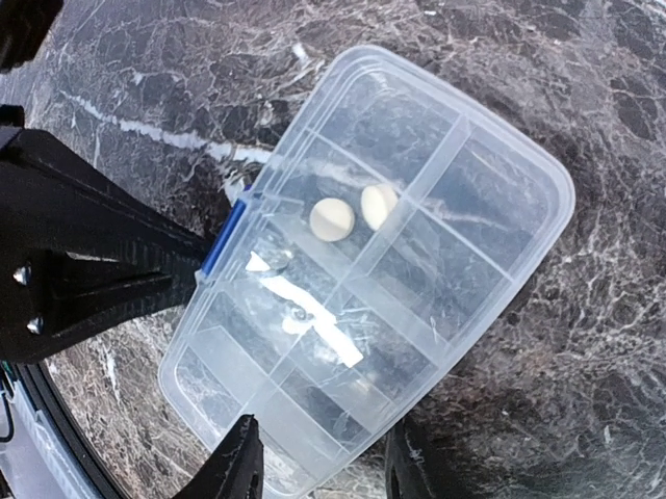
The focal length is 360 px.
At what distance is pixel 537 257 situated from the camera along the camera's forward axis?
0.082m

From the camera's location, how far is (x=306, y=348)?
4.32 inches

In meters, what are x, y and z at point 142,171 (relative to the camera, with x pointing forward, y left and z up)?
(0.144, 0.082, 0.036)

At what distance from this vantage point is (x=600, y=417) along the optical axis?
0.073 meters

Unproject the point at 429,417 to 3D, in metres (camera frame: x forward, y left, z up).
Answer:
(0.095, -0.031, -0.049)

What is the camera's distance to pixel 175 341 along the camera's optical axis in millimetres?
132

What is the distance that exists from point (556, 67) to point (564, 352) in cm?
8.0

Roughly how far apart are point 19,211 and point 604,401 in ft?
0.525

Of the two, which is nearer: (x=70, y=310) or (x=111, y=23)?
(x=70, y=310)

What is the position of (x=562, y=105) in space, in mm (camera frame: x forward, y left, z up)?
(77, -66, 40)

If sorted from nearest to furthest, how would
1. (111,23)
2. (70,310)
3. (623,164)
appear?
(623,164) < (70,310) < (111,23)

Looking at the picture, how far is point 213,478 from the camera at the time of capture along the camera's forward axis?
61 millimetres

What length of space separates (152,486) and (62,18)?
0.361 meters

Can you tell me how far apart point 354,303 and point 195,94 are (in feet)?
0.341

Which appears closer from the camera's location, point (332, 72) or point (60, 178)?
point (60, 178)

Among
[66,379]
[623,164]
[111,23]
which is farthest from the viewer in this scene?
[66,379]

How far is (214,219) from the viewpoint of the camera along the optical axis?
0.125m

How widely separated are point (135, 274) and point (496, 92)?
0.412 feet

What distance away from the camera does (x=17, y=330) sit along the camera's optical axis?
7.8cm

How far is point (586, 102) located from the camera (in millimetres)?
74

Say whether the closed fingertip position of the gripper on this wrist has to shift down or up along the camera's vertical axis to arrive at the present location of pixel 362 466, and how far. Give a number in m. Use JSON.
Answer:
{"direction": "down", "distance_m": 0.020}

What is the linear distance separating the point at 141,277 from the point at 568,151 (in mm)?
135

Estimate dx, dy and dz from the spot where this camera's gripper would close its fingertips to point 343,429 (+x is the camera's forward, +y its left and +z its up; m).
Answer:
(0.012, -0.006, -0.006)

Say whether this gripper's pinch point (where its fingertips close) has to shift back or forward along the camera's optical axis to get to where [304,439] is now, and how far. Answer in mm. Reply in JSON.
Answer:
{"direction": "forward", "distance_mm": 17}

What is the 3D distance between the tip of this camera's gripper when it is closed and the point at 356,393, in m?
0.016

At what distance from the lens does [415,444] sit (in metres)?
0.074
